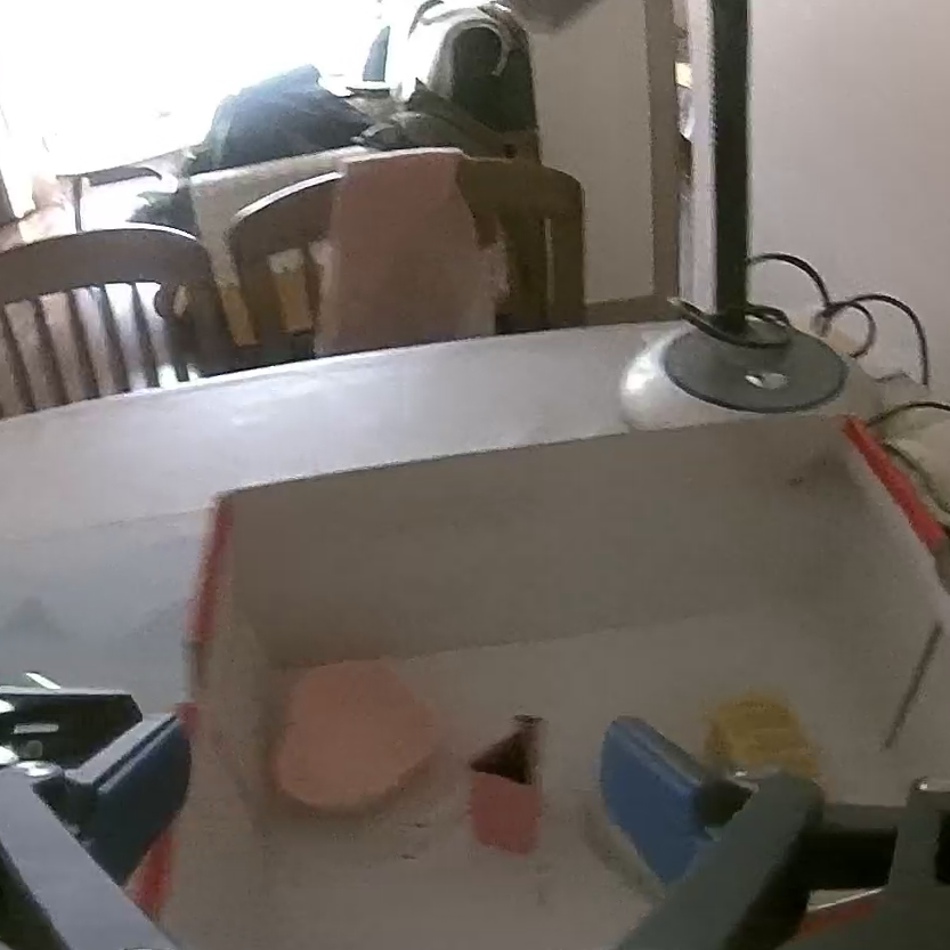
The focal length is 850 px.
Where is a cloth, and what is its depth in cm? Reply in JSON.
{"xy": [406, 266], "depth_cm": 101.0}
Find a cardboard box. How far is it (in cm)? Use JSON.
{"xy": [666, 574], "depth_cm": 36.9}
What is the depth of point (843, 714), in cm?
32.5
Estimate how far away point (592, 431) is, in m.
0.523
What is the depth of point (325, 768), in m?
0.323
